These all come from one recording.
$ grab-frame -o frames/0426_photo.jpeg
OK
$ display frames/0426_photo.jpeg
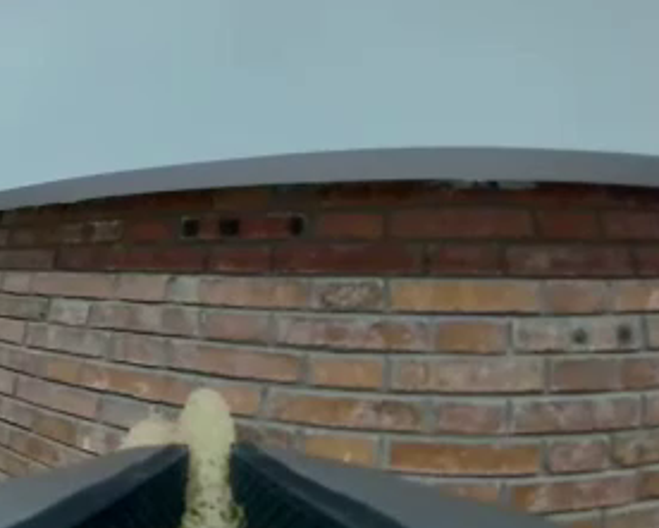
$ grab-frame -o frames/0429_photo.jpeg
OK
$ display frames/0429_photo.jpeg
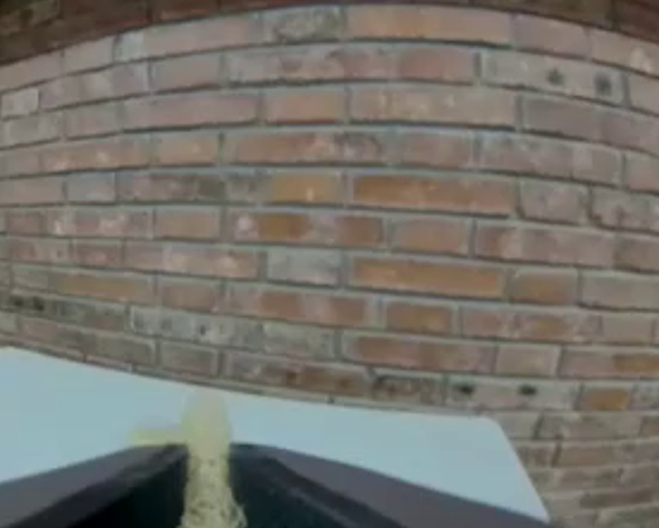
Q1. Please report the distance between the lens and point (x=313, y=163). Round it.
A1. about 20 inches

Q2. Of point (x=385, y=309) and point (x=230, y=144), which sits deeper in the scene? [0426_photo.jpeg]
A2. point (x=385, y=309)

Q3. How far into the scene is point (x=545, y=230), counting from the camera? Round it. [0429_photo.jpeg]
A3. about 21 inches

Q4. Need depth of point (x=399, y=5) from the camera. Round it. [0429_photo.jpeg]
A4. about 18 inches

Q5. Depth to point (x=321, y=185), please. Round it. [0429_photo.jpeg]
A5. about 20 inches

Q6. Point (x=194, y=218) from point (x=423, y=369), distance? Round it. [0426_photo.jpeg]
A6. about 18 inches

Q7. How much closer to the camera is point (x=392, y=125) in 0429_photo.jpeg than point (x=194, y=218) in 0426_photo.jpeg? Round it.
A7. 5 inches

